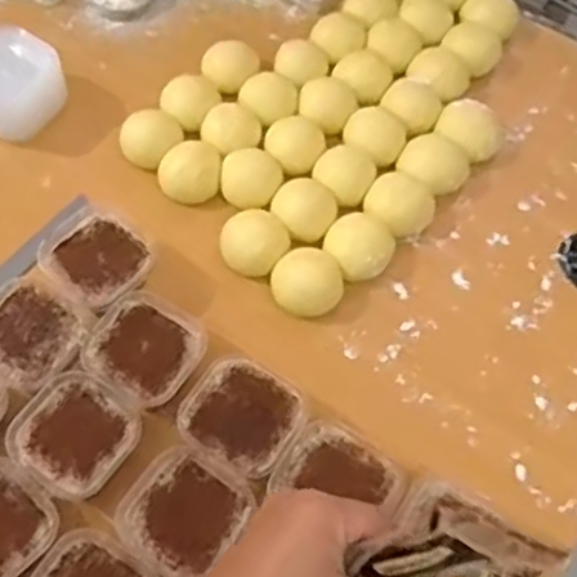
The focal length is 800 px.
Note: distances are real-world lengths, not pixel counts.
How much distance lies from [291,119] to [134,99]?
14.8 centimetres

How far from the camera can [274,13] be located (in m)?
0.80

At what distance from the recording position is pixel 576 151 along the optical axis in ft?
2.47

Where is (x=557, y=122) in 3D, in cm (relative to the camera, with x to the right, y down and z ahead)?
(24.6, -15.2, 76.5)

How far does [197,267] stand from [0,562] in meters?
0.27

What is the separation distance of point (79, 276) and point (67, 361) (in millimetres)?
71

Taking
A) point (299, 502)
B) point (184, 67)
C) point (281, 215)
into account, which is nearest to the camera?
point (299, 502)

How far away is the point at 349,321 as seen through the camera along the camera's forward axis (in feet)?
2.13

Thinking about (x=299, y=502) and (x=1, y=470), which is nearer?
(x=299, y=502)

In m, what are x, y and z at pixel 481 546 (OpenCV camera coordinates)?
(0.086, 0.116, 0.370)

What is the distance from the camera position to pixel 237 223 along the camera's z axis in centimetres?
66.4

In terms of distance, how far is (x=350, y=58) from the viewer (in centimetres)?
75.8

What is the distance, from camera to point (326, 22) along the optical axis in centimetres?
78.5

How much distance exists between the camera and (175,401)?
0.57 metres

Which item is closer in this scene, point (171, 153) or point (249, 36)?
point (171, 153)

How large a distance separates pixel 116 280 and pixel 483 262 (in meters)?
0.30

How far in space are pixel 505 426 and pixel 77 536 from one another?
12.66 inches

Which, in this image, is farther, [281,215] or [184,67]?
[184,67]

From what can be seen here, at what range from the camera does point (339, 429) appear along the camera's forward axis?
566mm

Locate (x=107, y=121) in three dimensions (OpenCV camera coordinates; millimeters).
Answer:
(-167, -154, 732)

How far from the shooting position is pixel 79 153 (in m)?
0.72

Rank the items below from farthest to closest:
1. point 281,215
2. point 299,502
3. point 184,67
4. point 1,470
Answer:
point 184,67, point 281,215, point 1,470, point 299,502

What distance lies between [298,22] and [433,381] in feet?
1.25
